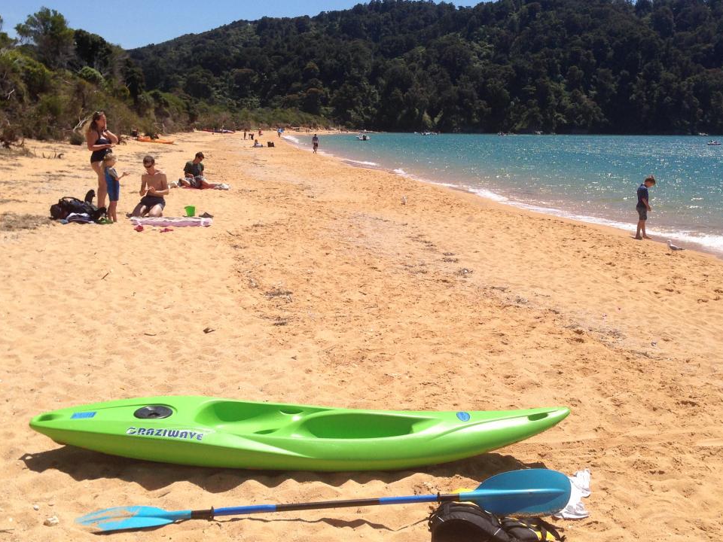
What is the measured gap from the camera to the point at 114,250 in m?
7.89

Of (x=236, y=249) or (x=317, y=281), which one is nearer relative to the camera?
(x=317, y=281)

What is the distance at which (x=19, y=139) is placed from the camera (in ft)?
72.4

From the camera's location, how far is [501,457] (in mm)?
3660

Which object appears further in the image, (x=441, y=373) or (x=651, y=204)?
(x=651, y=204)

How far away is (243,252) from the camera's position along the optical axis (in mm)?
8367

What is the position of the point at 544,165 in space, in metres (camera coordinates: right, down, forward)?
(10.81, -6.23, 34.21)

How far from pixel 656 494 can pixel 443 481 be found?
121cm

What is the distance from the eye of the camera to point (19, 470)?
10.8 ft

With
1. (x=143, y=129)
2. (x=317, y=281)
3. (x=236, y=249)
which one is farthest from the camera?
(x=143, y=129)

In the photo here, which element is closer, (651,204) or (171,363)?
(171,363)

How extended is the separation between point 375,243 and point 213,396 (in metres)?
5.61

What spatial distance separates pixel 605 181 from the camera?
24317 millimetres

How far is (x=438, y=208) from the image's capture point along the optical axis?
13684 mm

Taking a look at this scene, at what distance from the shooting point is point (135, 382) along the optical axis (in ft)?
14.3

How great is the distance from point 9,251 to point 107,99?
28988 mm

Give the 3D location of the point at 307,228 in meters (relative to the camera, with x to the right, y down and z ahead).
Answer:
(-0.93, -0.74, 10.36)

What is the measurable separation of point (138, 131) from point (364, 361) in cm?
3613

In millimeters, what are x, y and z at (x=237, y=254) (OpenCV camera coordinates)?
(-1690, -223, 8214)

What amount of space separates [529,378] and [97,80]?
42.6 metres

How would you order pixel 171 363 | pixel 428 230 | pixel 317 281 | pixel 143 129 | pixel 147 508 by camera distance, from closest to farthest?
pixel 147 508 < pixel 171 363 < pixel 317 281 < pixel 428 230 < pixel 143 129

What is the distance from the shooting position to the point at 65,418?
3433 mm

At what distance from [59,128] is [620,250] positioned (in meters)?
23.7
